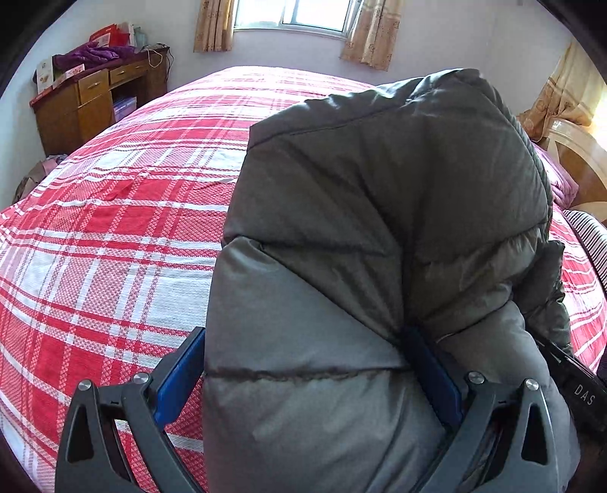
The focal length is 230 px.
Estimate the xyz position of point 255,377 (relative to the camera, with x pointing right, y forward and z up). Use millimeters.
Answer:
(-19, 79, -44)

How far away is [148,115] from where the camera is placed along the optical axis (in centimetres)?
31.3

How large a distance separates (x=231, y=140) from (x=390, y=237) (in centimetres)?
24.8

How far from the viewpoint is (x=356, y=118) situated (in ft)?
0.301

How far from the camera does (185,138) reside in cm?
25.4

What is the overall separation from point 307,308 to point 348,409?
0.146ft

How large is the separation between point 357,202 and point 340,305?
4.7cm

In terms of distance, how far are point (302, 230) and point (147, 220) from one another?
15.0 centimetres

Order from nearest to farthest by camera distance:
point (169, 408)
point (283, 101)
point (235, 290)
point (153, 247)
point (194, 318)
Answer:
1. point (169, 408)
2. point (235, 290)
3. point (194, 318)
4. point (153, 247)
5. point (283, 101)

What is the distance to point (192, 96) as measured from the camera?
397mm

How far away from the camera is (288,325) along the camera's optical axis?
0.089 m

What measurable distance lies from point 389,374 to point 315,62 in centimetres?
208.3

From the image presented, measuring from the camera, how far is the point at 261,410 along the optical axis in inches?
2.81

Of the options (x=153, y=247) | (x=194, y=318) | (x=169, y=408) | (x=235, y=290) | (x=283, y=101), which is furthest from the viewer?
(x=283, y=101)

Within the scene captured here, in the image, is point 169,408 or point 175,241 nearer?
point 169,408

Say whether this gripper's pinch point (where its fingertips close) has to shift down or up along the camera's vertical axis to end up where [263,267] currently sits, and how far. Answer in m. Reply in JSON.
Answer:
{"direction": "up", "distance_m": 0.032}

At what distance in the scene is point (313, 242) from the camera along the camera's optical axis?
0.106m

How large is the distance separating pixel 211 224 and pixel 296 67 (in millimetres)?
1974

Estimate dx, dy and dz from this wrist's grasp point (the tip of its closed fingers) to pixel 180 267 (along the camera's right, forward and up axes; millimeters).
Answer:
(-88, 19, 30)

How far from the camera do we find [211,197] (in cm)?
19.5

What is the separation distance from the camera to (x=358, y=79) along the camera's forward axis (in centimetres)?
146.1

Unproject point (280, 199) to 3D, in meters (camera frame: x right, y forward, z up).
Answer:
(-0.011, 0.104, 0.028)

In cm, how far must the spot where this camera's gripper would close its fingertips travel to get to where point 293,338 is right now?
4.4

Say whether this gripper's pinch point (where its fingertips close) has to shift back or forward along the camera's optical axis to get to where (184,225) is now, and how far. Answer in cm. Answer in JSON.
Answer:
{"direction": "forward", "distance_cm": 4.1}

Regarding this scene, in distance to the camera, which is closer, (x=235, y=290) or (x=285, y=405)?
(x=285, y=405)

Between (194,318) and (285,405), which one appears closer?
(285,405)

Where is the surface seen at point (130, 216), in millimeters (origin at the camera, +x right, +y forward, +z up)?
(-156, 164, 40)
